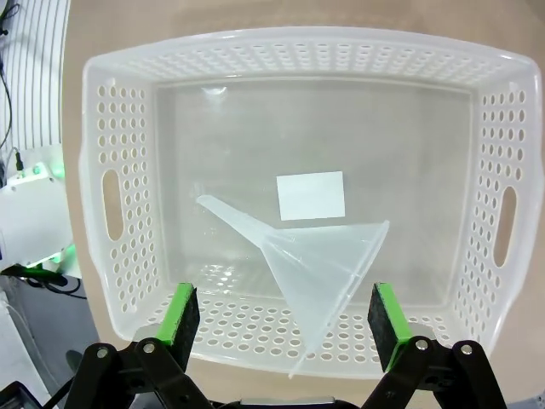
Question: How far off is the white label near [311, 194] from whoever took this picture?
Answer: 23.6 cm

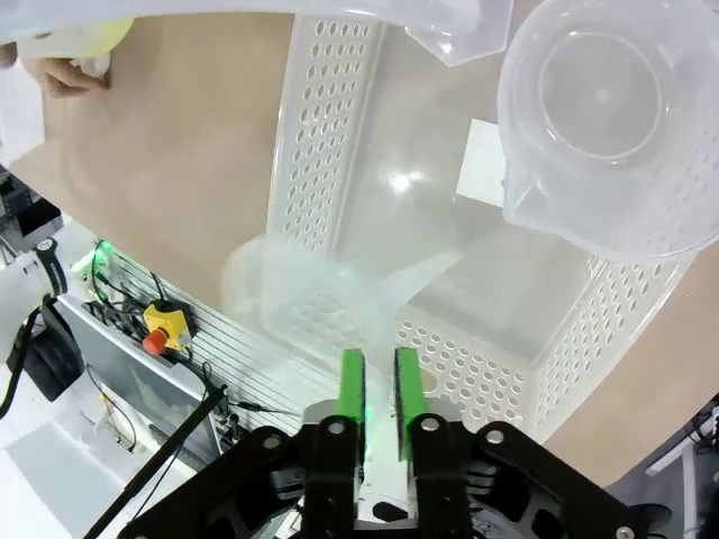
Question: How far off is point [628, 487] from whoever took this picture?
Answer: 146.7 cm

